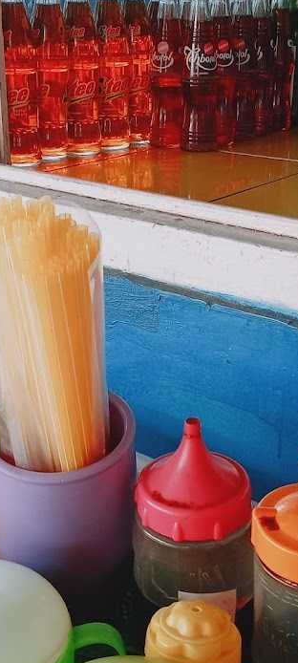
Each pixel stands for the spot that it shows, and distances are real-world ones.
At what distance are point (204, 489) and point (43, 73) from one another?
0.92m

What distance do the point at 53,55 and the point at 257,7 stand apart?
388 mm

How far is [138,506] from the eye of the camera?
0.63 metres

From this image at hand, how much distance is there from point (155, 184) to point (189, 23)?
393 millimetres

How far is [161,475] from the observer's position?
0.63 m

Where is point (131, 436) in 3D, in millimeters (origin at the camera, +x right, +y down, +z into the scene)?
(-15, 87, 687)

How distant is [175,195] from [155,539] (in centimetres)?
53

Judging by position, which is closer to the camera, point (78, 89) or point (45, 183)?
point (45, 183)

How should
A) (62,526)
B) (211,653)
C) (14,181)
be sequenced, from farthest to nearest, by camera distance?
1. (14,181)
2. (62,526)
3. (211,653)

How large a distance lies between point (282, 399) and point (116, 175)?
46 cm

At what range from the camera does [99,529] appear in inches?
25.6

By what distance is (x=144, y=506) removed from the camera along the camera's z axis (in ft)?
2.02

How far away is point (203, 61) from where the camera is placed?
4.34 feet

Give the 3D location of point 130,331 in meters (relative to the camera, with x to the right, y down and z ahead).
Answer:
(-0.02, 0.00, 1.01)

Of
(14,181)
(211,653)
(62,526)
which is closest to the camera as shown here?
(211,653)

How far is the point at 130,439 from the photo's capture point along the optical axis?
26.7 inches

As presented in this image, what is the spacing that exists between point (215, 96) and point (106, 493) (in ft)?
3.01

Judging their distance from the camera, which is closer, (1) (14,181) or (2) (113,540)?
(2) (113,540)

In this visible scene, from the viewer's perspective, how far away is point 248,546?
25.8 inches

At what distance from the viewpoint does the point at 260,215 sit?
0.88 metres

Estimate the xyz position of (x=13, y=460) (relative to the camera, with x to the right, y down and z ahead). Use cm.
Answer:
(-11, 10, 66)

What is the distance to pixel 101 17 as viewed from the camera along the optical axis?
1.41 m

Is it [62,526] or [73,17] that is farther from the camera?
[73,17]
